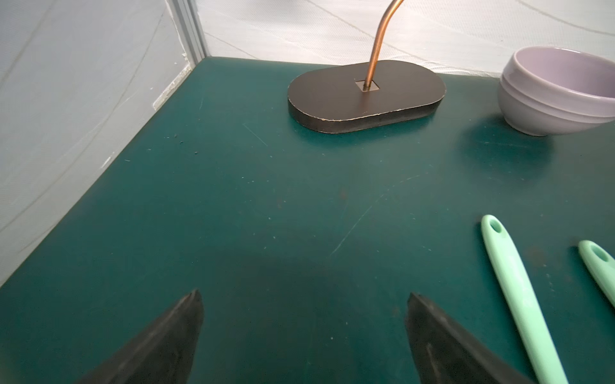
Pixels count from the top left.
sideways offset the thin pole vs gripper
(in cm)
right: 8.5 cm

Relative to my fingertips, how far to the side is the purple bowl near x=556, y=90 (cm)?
right: 24.1 cm

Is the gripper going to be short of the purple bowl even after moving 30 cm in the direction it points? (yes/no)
no

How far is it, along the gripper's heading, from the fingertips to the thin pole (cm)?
~22.5 cm

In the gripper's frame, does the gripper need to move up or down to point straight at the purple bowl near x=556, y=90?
up

